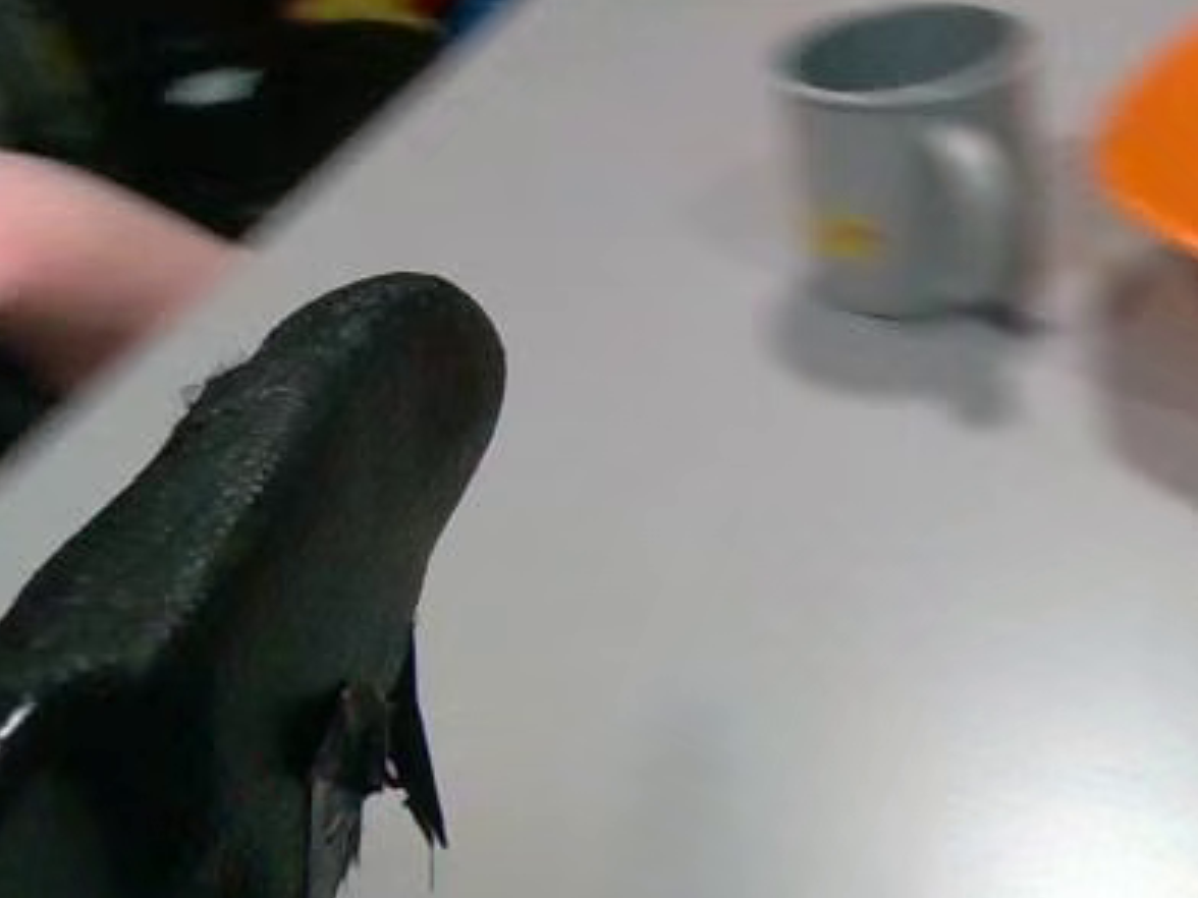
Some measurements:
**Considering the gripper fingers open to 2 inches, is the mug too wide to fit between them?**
Yes

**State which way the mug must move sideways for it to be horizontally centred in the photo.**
Left

